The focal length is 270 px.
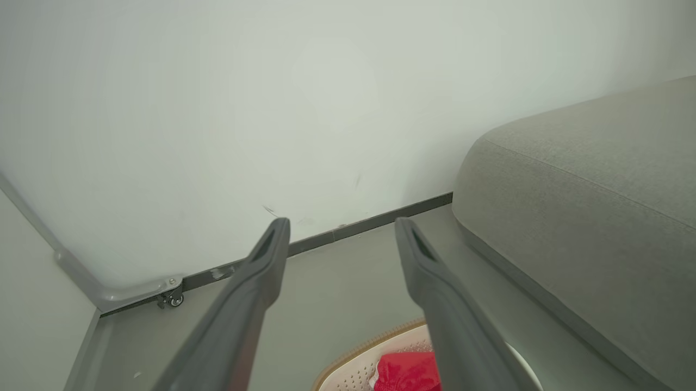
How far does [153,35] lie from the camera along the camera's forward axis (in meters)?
0.490

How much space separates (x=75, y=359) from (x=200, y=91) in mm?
645

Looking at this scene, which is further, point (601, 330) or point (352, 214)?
point (352, 214)

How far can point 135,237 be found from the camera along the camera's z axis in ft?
2.167

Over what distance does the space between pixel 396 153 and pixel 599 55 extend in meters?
0.780

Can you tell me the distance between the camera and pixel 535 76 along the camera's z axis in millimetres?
799

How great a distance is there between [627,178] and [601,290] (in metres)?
0.182

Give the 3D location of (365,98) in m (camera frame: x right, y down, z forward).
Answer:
(0.045, -0.280, 0.676)

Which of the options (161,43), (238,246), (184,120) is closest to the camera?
(161,43)

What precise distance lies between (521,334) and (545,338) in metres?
0.048

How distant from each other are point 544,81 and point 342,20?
26.93 inches

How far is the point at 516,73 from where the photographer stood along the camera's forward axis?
0.772 metres

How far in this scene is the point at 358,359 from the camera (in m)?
0.418

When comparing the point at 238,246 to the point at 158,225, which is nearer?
the point at 158,225

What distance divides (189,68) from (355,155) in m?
0.435

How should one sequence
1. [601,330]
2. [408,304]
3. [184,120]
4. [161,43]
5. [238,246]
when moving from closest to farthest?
[601,330]
[161,43]
[184,120]
[408,304]
[238,246]

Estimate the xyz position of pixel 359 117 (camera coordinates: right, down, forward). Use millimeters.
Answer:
(29, -237, 696)

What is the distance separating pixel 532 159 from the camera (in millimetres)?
494

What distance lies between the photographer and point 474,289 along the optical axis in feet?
2.206

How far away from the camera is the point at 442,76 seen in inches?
27.88

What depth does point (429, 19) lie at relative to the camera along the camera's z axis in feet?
2.045

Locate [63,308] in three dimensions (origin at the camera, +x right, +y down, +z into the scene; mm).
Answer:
(-637, 227, 554)

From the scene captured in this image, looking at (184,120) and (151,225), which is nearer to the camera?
(184,120)
